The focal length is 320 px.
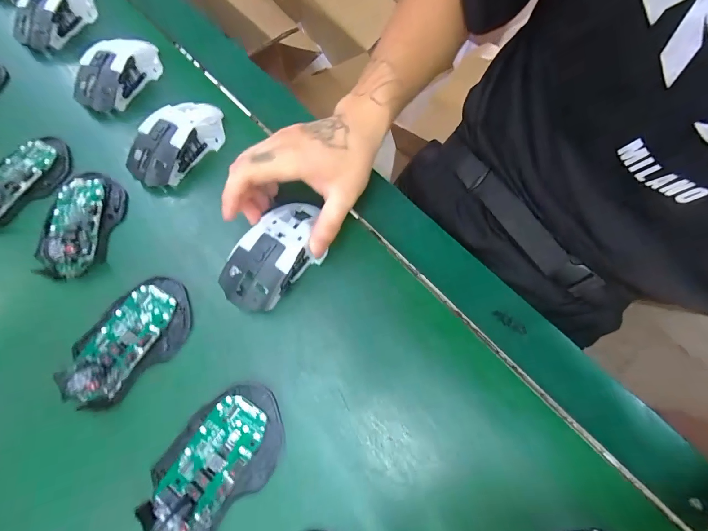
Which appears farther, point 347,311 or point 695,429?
point 695,429

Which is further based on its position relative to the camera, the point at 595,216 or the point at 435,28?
the point at 435,28

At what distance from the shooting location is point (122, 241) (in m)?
0.32

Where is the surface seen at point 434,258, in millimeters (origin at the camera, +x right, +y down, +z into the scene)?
(75, -7, 304)

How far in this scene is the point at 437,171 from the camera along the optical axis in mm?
359

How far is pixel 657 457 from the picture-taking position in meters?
0.25

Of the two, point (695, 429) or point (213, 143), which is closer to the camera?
point (213, 143)

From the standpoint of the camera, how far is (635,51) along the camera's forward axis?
174mm

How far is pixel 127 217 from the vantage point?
326 mm

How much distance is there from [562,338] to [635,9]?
0.733 ft

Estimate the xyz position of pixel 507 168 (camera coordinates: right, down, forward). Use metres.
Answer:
(0.139, -0.088, 0.293)

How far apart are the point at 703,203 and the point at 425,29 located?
253mm

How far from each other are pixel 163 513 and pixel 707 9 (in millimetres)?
407

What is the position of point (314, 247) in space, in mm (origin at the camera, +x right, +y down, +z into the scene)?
(-34, -15, 278)

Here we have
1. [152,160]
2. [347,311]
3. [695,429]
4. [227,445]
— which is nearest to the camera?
[227,445]

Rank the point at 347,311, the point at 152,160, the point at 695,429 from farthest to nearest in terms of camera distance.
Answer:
1. the point at 695,429
2. the point at 152,160
3. the point at 347,311

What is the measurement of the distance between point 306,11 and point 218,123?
132.8 centimetres

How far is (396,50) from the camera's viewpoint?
288mm

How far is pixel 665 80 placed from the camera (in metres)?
0.17

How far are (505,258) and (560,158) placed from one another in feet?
0.33

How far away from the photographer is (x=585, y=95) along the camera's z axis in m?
0.21

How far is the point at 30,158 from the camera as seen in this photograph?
0.34m

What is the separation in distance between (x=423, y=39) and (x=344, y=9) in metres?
1.38
